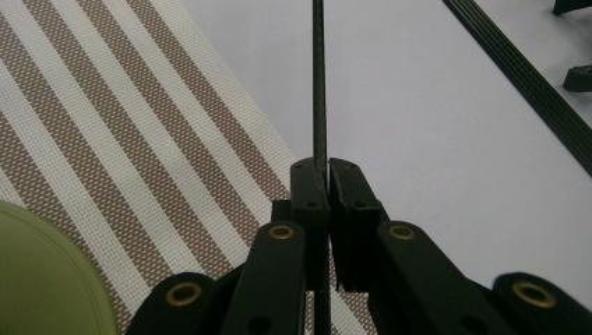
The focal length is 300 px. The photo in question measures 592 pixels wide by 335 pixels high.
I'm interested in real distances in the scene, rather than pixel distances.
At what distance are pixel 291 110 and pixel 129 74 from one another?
89 millimetres

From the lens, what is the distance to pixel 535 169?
0.208 metres

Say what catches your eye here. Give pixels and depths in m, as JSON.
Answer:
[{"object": "stick", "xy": [319, 84], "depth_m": 0.116}]

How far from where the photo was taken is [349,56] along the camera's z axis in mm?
199

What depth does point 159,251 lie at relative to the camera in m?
0.139

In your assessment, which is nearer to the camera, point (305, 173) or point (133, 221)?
point (305, 173)

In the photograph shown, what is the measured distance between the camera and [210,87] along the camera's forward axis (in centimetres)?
16.9

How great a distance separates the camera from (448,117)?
20.3cm

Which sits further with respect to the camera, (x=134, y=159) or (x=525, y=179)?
(x=525, y=179)

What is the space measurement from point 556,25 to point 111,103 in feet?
1.168

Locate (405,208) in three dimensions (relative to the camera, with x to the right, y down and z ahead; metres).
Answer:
(0.064, 0.024, 0.175)

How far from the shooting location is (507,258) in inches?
7.15

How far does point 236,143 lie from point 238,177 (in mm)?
19

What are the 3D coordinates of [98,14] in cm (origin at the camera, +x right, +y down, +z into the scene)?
(-10.9, -8.5, 16.6)

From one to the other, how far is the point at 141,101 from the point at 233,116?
4.8 cm

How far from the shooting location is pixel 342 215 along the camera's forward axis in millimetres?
79

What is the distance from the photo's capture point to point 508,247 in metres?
0.184

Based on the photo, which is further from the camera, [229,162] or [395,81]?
[395,81]
